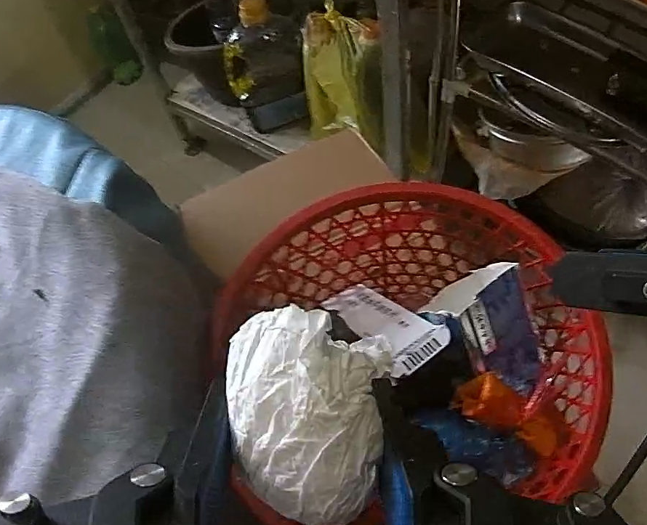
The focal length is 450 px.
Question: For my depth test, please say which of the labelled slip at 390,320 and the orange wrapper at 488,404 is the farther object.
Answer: The labelled slip.

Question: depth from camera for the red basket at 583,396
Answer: 22.8 centimeters.

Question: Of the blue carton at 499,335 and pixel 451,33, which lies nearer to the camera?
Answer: The blue carton at 499,335.

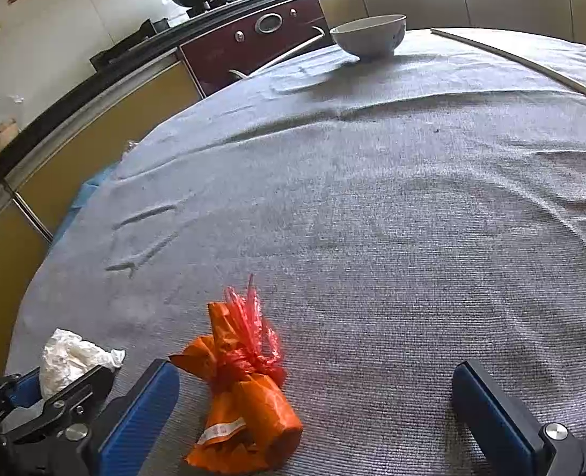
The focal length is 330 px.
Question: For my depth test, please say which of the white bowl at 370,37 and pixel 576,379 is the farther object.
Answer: The white bowl at 370,37.

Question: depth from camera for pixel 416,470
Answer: 8.6 centimeters.

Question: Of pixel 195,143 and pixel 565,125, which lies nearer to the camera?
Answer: Pixel 565,125.

